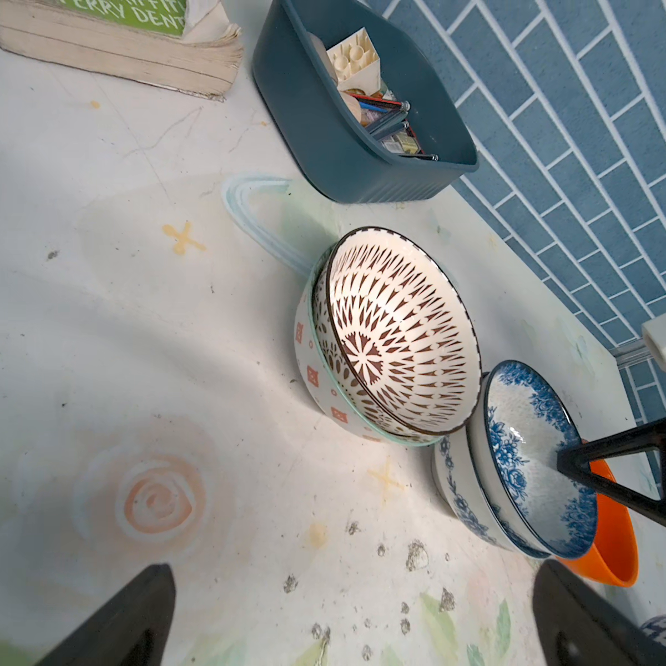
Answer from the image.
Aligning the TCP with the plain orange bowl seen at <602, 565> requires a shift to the right.
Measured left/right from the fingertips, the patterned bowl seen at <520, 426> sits one hundred thirty-five millimetres to the right.
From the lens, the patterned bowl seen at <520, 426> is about two hundred ninety-seven millimetres away.
